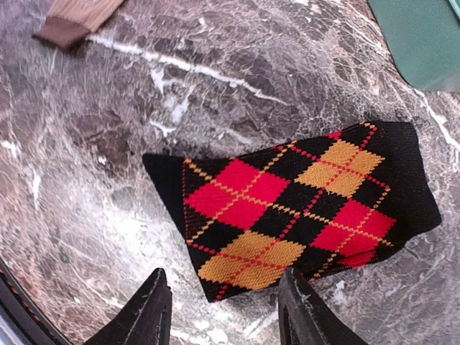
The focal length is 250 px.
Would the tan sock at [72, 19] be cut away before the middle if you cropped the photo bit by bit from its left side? yes
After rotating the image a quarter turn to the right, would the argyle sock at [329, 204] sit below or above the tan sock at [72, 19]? below
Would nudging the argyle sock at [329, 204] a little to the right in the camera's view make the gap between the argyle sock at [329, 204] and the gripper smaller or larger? larger
